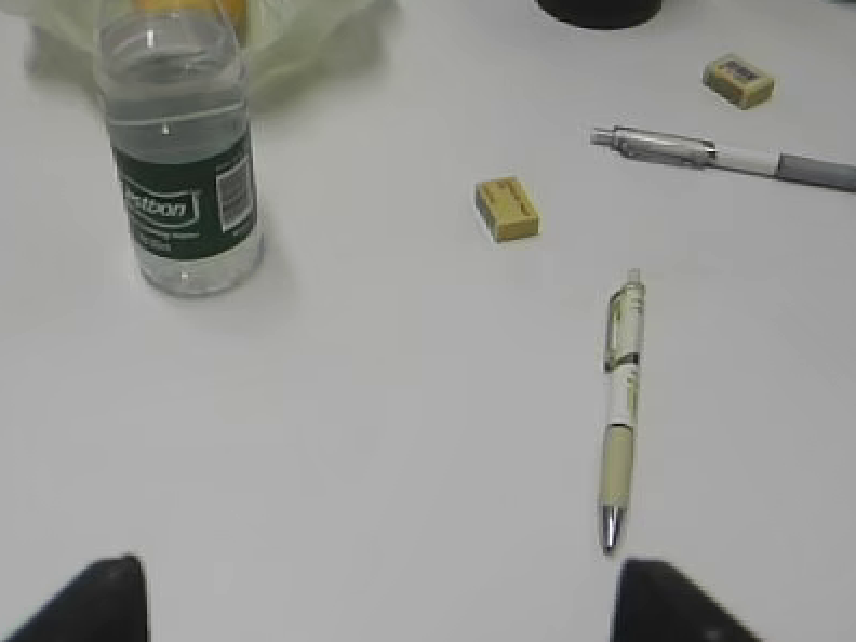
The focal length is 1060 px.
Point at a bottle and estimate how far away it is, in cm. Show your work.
Pixel: (171, 74)
Edge pixels: (103, 101), (242, 70)
Span in the image = sqrt((242 - 103)**2 + (101 - 70)**2) = 142 px
Actual span ~ 5.5 cm
Depth = focal length * actual span / span in the image = 1060 * 5.5 / 142 = 41.1 cm
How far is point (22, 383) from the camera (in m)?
0.45
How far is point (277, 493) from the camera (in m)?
0.41
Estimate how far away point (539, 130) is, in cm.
55.9
